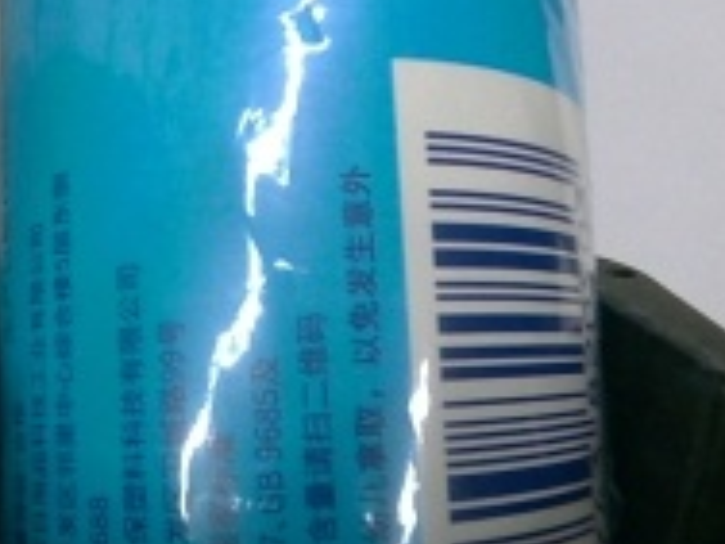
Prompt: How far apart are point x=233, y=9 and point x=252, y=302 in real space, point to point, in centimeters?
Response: Around 2.6 centimeters

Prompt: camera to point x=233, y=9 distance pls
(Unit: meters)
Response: Around 0.073 meters

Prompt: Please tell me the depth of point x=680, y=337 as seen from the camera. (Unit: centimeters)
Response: Around 8.9 centimeters

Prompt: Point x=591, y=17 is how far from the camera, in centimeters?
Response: Around 29.6 centimeters

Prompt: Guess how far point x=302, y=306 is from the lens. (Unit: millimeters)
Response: Around 70 millimeters

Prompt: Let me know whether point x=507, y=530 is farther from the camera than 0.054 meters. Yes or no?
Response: Yes

